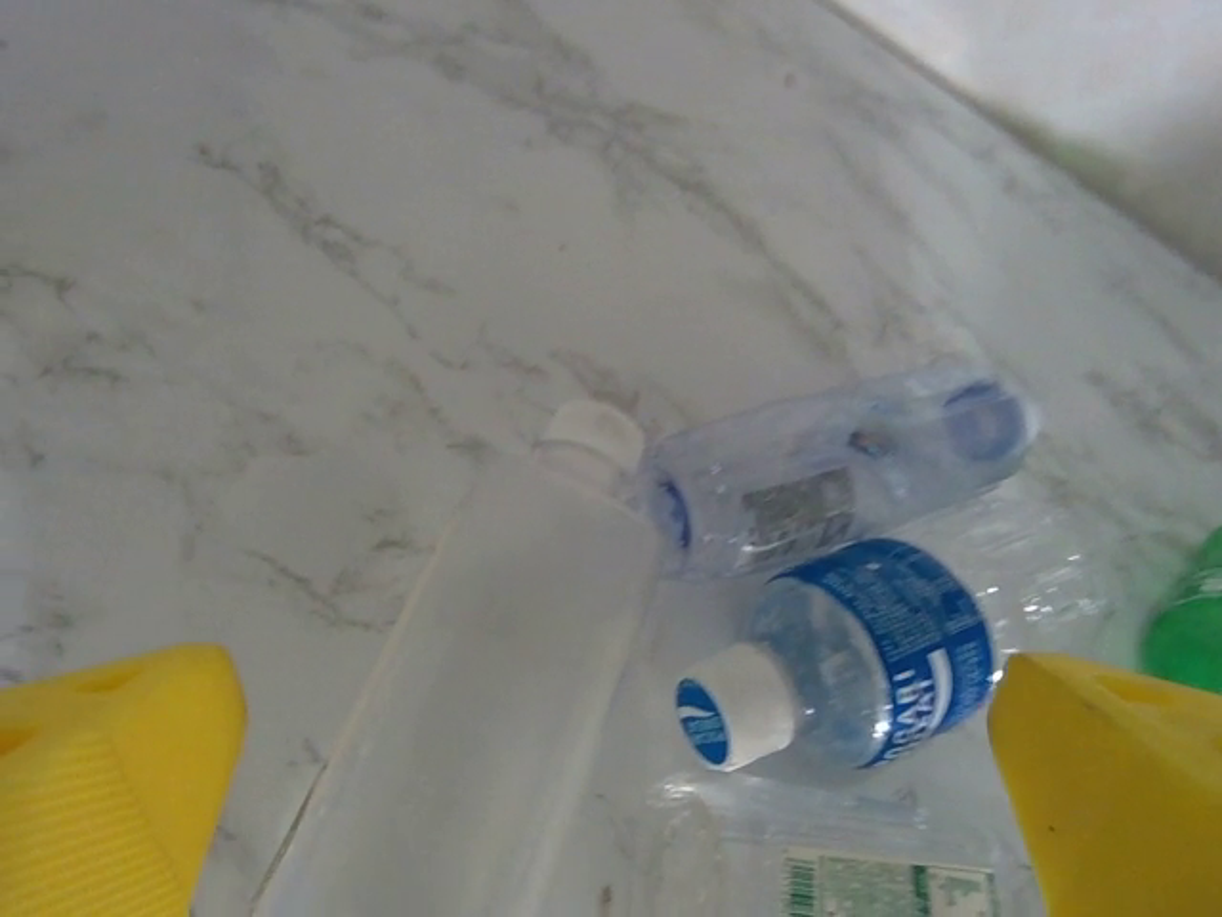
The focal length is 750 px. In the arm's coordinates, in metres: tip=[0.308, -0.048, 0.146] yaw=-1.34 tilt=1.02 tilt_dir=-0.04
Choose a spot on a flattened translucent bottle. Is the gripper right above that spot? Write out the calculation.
Flattened translucent bottle: at (478, 728)
Spot straight below the gripper: (418, 752)
Gap right in the image ≈ 0.016 m
Gap up in the image ≈ 0.007 m
Image right, in the arm's axes = (cos(yaw), sin(yaw)) = (cos(-1.34), sin(-1.34)) = (0.229, -0.973)
Image up, in the arm's axes = (-sin(yaw), cos(yaw)) = (0.973, 0.229)
Move = gap right × image right + gap up × image up = 0.016 × (0.229, -0.973) + 0.007 × (0.973, 0.229) = (0.010, -0.014) m
New position = tip + move = (0.308, -0.048) + (0.010, -0.014) = (0.318, -0.062) m
Length of the move = √(0.010² + (-0.014)²) = 0.017 m
Lined up (within 0.02 m)? 0.017 < 0.02, so yes
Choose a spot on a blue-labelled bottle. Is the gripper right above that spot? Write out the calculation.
Blue-labelled bottle: at (848, 669)
Spot straight below the gripper: (418, 752)
Gap right in the image ≈ 0.107 m
Gap up in the image ≈ 0.023 m
Image right, in the arm's axes = (cos(yaw), sin(yaw)) = (cos(-1.34), sin(-1.34)) = (0.229, -0.973)
Image up, in the arm's axes = (-sin(yaw), cos(yaw)) = (0.973, 0.229)
Move = gap right × image right + gap up × image up = 0.107 × (0.229, -0.973) + 0.023 × (0.973, 0.229) = (0.047, -0.099) m
New position = tip + move = (0.308, -0.048) + (0.047, -0.099) = (0.355, -0.147) m
Length of the move = √(0.047² + (-0.099)²) = 0.110 m
Lined up (within 0.02 m)? 0.110 ≥ 0.02, so no
